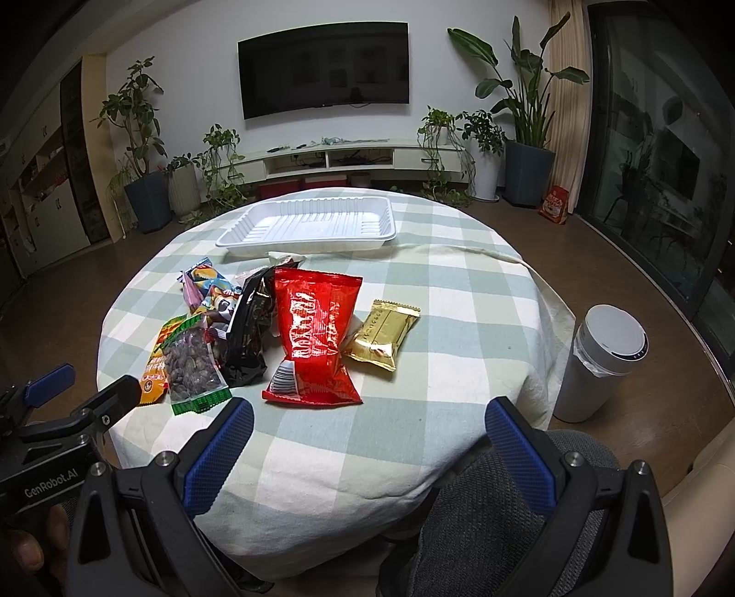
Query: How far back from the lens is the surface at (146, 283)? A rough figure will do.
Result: About 0.37 metres.
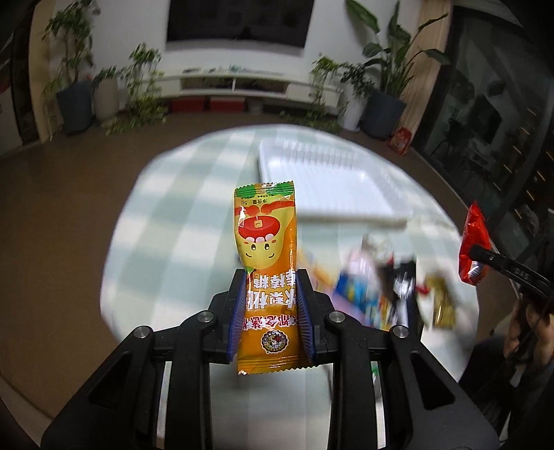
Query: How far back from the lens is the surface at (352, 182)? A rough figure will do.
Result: About 0.40 metres.
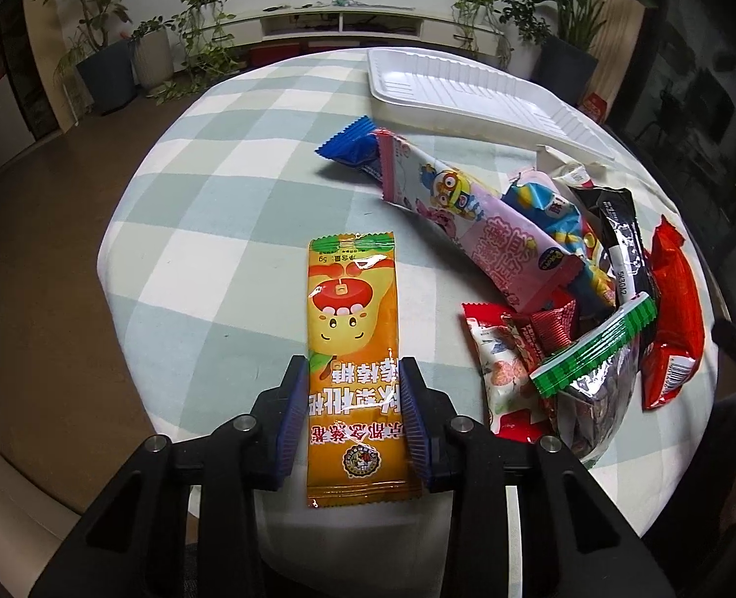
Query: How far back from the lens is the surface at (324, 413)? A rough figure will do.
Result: About 0.11 metres.
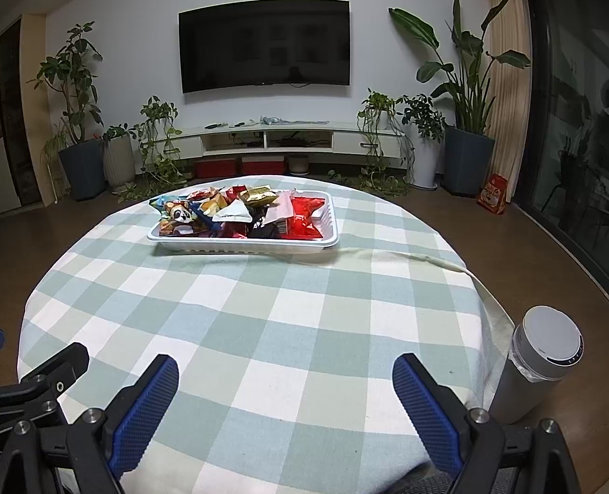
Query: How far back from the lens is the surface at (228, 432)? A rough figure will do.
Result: About 0.17 metres.
